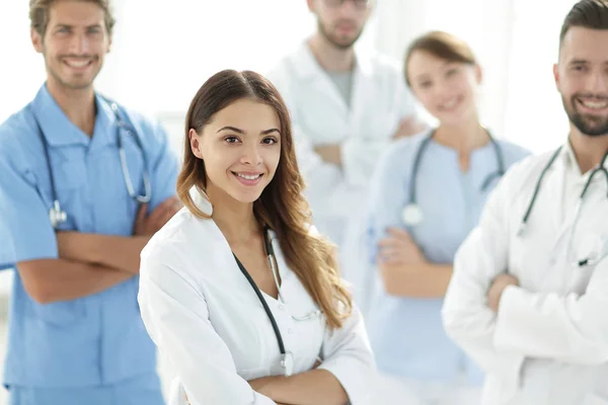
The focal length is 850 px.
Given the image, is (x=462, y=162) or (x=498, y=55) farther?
(x=498, y=55)

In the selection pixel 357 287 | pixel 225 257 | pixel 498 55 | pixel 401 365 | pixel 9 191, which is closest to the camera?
pixel 225 257

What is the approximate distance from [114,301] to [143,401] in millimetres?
290

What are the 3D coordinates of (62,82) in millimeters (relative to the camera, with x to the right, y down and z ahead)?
(-628, -312, 2203)

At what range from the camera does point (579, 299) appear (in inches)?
75.7

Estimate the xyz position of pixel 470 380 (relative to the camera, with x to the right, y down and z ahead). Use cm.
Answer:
(55, 58, 278)

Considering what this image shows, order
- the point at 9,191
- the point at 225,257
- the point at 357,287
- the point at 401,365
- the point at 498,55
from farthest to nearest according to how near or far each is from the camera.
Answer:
the point at 498,55
the point at 357,287
the point at 401,365
the point at 9,191
the point at 225,257

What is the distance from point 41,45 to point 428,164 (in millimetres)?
1268

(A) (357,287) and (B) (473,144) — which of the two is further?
(A) (357,287)

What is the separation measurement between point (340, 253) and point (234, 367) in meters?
1.92

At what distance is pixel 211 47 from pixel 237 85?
3.44 metres

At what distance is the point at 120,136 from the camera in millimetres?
2287

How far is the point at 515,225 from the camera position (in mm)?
2150

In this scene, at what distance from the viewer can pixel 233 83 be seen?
1.68m

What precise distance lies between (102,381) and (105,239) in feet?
1.25

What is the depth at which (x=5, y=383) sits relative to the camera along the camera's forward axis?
2230 millimetres

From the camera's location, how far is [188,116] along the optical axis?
1.74 meters

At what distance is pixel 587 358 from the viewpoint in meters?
1.91

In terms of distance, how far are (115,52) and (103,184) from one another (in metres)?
2.62

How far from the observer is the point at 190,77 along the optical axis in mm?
5039

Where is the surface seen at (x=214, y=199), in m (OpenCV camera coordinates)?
(-0.19, -0.01, 1.77)

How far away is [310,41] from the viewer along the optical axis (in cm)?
358

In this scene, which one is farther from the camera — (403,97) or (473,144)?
(403,97)
